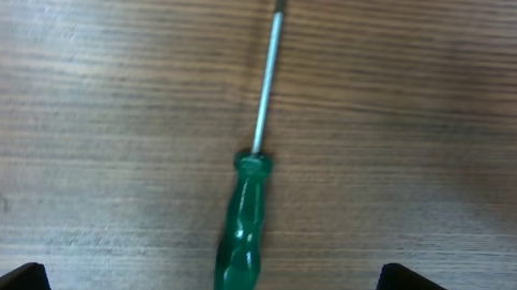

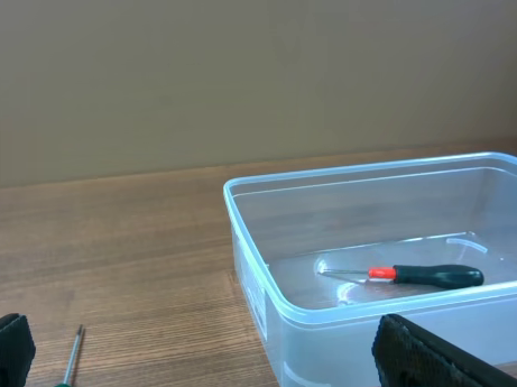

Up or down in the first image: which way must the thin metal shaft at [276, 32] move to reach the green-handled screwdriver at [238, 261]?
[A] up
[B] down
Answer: [B]
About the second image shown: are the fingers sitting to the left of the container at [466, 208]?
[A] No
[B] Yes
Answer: [B]
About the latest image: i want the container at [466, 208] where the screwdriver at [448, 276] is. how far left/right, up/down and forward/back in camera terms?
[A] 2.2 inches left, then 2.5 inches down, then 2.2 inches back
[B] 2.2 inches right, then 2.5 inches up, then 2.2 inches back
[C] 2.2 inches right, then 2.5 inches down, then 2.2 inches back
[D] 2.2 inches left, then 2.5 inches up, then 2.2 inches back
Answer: [A]
